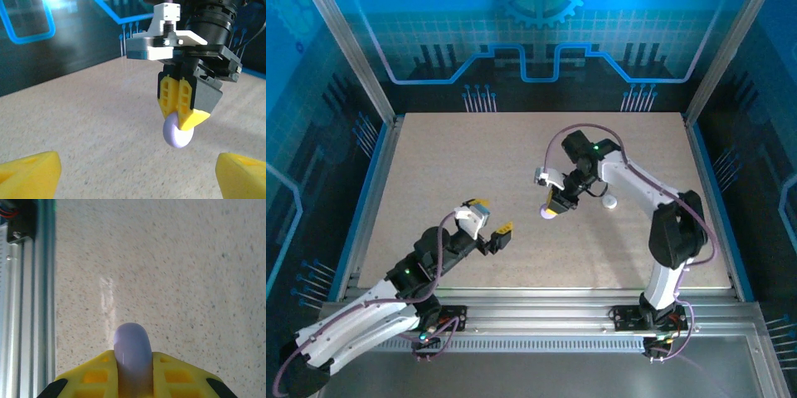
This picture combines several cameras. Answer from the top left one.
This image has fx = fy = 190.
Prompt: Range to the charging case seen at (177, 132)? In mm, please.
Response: 231 mm

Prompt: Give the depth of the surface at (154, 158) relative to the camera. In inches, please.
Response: 15 in

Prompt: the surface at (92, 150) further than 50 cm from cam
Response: no

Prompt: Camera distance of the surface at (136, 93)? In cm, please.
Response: 57 cm

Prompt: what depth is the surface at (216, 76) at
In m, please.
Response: 0.23 m

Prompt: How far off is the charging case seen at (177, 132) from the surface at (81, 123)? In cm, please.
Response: 30 cm

